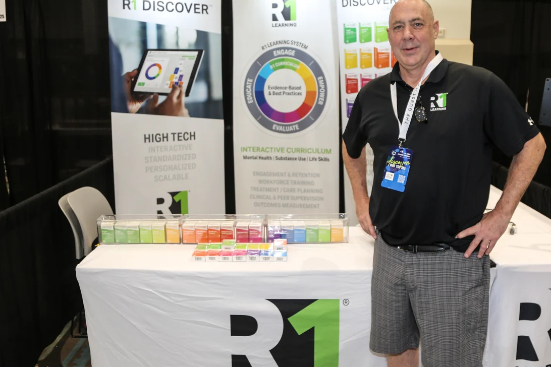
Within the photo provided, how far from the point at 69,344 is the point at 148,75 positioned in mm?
1679

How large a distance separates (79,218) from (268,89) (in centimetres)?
147

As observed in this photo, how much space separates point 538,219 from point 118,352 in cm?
212

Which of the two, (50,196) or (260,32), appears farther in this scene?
(260,32)

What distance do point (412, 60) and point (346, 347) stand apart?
116cm

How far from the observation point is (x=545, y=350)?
6.99 ft

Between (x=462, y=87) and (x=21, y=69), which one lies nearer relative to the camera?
(x=462, y=87)

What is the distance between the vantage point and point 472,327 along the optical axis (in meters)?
1.69

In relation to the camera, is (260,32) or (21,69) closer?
(260,32)

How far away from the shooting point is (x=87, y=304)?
2.21 metres

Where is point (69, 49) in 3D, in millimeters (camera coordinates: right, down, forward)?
(-1808, -1190, 4746)

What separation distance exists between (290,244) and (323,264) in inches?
10.3

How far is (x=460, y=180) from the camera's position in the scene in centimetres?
160

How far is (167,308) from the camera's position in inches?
85.0

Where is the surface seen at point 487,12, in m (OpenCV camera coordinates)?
(1.92, -1.56, 4.61)

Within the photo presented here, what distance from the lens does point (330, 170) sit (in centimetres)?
364

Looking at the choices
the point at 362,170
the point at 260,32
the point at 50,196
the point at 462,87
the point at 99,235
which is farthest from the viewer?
the point at 260,32

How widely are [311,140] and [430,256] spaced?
201 cm

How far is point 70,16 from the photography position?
466cm

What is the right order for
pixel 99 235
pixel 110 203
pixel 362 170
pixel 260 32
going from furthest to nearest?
pixel 110 203, pixel 260 32, pixel 99 235, pixel 362 170

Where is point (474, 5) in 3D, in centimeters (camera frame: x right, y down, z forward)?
(179, -160, 458)

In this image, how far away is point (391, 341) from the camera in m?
1.82

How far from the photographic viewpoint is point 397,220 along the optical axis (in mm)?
1691
